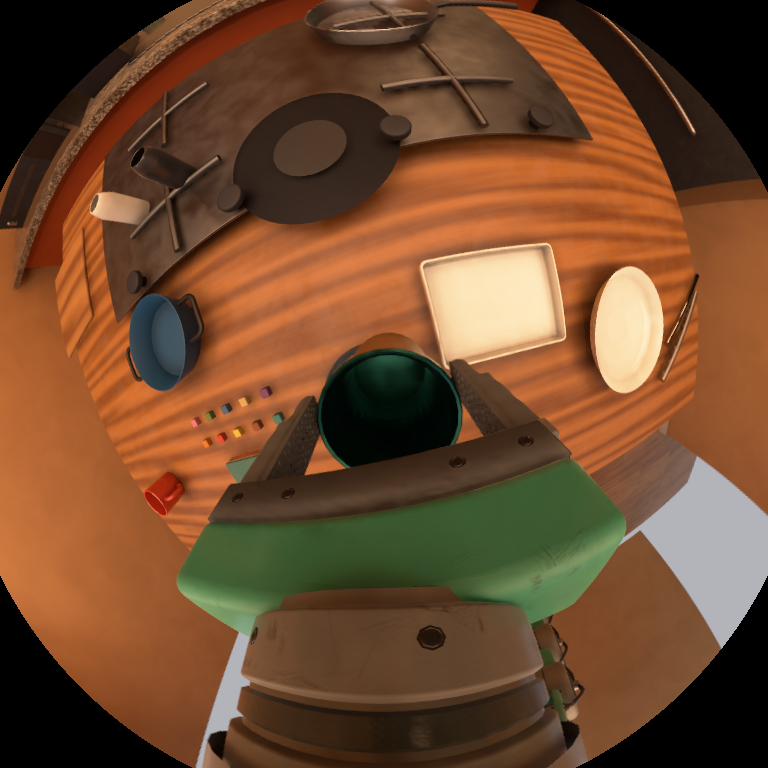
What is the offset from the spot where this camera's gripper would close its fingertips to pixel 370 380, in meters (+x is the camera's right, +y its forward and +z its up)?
(-0.016, 0.119, 0.011)

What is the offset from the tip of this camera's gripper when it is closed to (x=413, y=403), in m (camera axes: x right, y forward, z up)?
(0.033, 0.104, -0.015)

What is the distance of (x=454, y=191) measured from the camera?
1.020 feet

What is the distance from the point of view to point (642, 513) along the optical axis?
183.9 cm

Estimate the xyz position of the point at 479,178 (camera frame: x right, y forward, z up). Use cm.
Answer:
(15.2, 30.0, 32.7)

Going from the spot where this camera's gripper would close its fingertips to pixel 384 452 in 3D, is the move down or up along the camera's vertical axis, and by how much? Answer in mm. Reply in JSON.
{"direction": "down", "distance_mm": 50}

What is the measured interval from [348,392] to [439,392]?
93mm

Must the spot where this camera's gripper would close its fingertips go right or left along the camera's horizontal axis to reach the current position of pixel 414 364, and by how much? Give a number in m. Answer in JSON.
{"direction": "right", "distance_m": 0.035}

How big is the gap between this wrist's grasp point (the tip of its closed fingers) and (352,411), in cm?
6.9

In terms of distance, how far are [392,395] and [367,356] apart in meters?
0.156

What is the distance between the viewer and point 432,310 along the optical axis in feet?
1.125

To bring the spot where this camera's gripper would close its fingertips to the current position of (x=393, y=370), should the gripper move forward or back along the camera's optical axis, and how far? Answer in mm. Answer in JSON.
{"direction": "forward", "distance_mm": 115}

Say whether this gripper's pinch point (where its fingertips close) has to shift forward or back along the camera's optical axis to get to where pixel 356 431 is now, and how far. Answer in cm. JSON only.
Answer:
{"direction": "forward", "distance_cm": 3.7}

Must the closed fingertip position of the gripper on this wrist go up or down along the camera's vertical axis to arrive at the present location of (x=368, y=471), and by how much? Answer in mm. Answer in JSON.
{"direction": "down", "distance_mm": 19}

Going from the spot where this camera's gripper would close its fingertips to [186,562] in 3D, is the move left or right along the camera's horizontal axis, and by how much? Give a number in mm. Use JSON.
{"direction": "left", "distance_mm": 54}

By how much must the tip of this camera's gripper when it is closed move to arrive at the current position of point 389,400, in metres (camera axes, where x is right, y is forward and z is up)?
(0.007, 0.126, -0.013)

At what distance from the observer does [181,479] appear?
499 mm

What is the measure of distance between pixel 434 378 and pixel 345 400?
83mm

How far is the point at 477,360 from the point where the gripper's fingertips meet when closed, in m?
0.229

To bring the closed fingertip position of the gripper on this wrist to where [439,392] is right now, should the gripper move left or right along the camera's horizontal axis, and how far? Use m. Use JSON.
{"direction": "right", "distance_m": 0.046}
